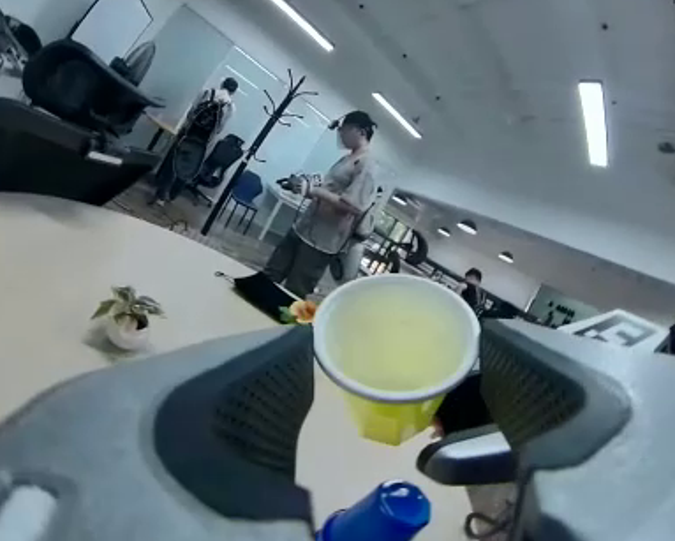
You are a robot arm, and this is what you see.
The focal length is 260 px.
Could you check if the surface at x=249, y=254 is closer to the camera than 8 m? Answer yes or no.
yes
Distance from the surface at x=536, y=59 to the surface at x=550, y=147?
1.81 m
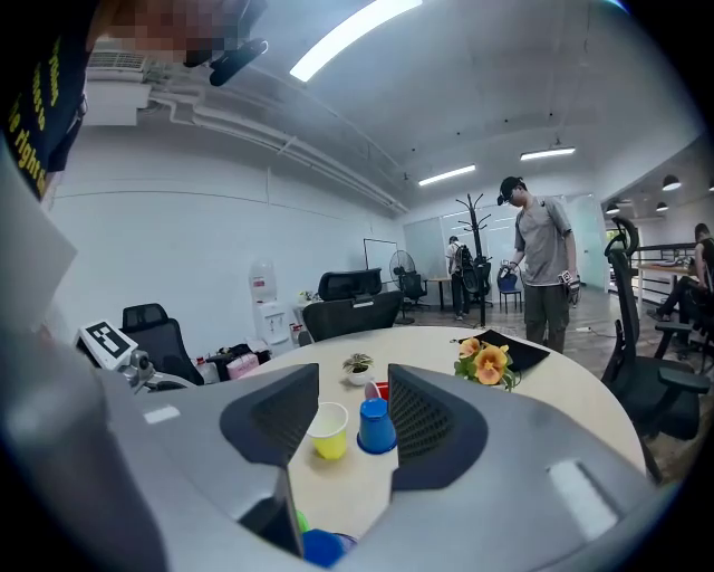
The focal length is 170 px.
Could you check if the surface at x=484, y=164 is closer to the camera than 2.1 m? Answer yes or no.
no
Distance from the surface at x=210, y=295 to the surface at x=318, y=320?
1.47 m
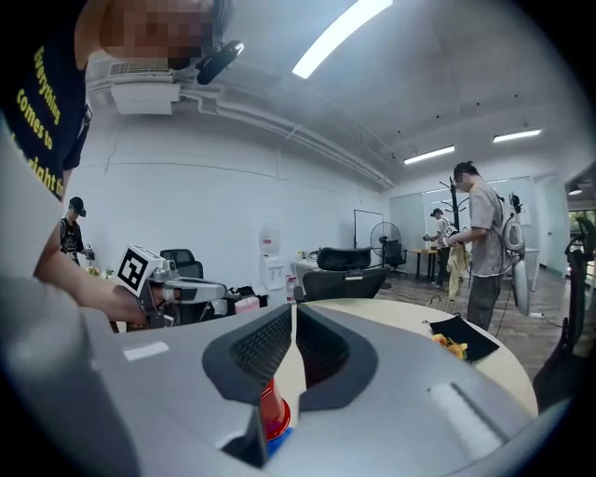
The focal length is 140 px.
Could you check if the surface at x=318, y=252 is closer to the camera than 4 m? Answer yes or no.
yes
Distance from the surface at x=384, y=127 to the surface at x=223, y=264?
4.42 m
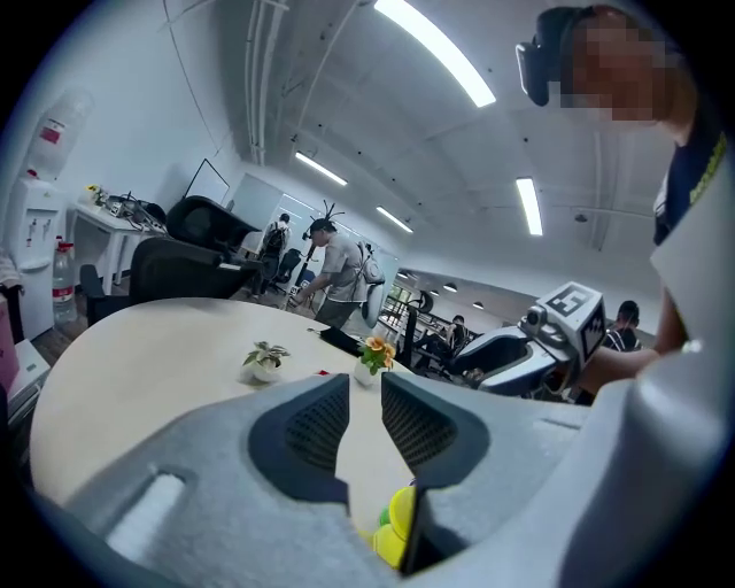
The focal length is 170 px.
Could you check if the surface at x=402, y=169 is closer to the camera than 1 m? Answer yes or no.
no
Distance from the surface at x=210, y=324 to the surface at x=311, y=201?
4.60 m
